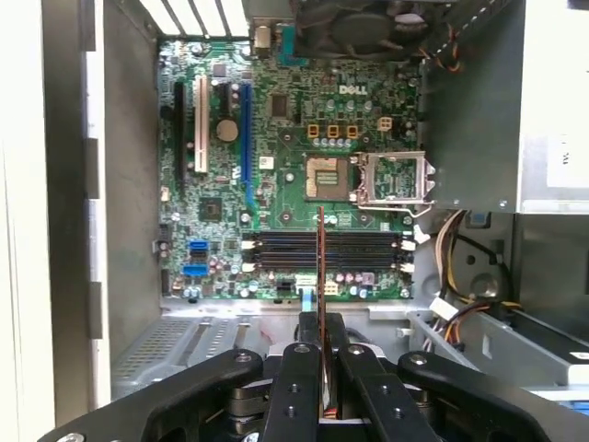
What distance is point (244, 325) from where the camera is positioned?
340 mm

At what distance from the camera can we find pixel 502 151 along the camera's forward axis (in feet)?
0.75

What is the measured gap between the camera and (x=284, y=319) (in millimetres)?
375

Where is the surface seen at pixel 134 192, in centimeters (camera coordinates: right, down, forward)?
(-13.2, -2.7, 29.8)

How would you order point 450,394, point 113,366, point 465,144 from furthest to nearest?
point 465,144
point 113,366
point 450,394

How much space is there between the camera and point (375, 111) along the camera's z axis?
0.34 m

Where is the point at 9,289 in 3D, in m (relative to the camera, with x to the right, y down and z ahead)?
(-0.281, 0.063, 0.354)

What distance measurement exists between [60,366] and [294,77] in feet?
0.95

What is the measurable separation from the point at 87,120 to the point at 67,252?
0.234 feet

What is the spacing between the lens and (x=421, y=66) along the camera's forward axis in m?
0.35

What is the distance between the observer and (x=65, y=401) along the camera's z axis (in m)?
0.20

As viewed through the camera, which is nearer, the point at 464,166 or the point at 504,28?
the point at 504,28

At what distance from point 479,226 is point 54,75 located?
1.213ft

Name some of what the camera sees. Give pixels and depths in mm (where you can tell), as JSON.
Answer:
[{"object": "ram", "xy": [319, 258]}, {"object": "green motherboard", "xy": [276, 184], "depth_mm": 349}, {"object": "square metal processor socket", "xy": [327, 176], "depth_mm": 350}]

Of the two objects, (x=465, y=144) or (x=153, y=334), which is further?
(x=153, y=334)

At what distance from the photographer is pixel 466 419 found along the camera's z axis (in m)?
0.09

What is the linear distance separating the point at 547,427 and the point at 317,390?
0.05 metres

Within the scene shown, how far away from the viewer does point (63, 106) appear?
187mm
